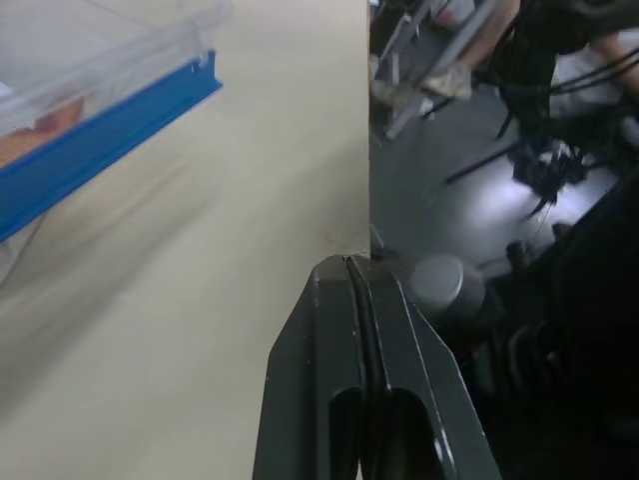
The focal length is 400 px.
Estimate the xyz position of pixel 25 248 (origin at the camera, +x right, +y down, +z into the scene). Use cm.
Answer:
(-13.1, 0.3, 17.3)

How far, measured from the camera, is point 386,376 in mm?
60

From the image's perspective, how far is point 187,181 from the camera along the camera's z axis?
8.75 inches

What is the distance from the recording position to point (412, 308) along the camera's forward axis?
72 millimetres

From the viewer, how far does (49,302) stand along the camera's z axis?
0.549ft

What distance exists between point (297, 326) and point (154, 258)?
0.15 metres

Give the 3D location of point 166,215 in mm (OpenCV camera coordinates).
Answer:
(-81, -14, 208)

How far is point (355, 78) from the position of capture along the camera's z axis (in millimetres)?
355

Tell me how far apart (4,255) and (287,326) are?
6.46 inches

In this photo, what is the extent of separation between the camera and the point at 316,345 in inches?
2.50

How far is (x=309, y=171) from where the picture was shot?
0.875ft

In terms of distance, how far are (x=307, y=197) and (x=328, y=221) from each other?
0.02 metres

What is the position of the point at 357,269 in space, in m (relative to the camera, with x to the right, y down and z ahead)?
(0.008, 0.006, 0.080)

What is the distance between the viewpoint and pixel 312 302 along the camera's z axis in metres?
0.07

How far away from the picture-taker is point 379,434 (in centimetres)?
6.2
